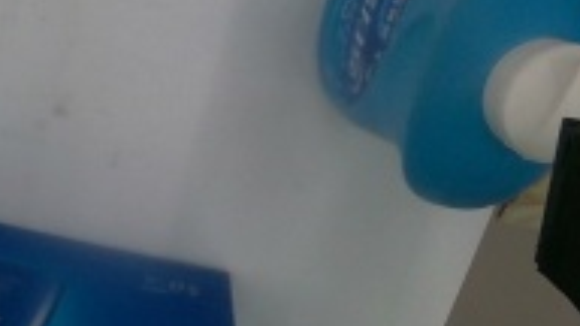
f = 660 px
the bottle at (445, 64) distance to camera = 0.207 m.
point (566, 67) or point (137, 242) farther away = Point (137, 242).
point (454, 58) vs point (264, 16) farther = Point (264, 16).
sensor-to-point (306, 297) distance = 0.418 m.
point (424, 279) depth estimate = 0.427 m.
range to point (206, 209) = 0.386 m.
